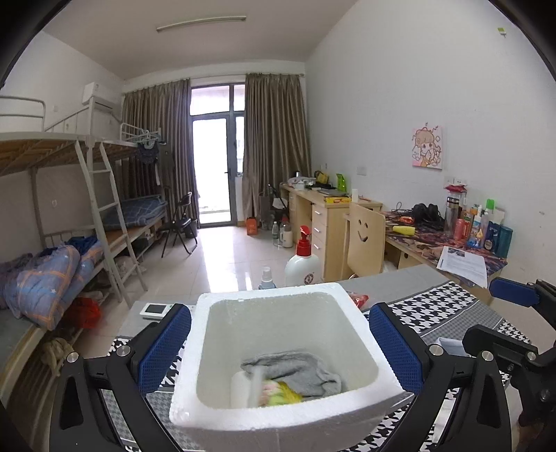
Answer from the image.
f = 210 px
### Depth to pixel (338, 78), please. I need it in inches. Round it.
about 80 in

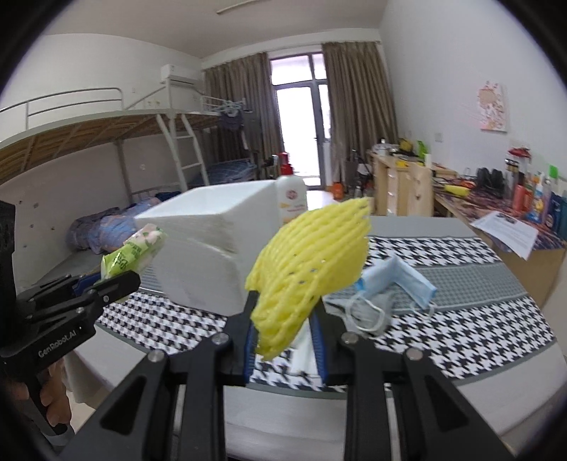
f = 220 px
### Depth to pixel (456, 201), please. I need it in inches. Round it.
about 25 in

